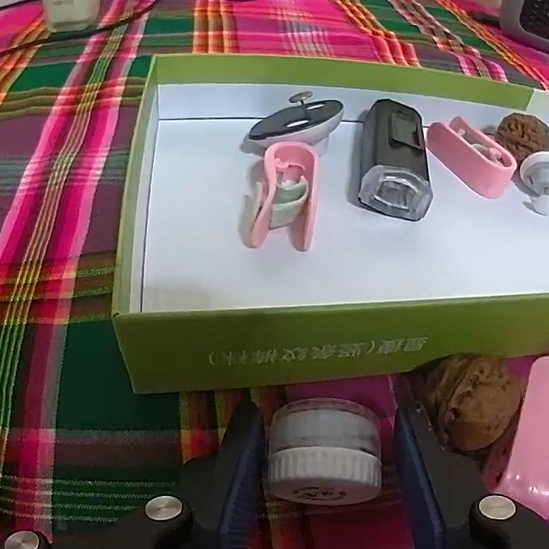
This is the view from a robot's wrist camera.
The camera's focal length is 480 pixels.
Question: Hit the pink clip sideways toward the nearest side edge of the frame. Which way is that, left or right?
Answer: right

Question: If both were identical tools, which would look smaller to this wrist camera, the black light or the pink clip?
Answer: the black light

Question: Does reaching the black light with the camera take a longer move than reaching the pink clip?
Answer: yes

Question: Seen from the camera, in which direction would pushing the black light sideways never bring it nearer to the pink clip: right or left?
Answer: left

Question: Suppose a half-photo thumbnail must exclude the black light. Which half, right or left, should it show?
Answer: left

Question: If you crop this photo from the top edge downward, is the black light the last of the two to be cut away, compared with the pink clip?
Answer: no

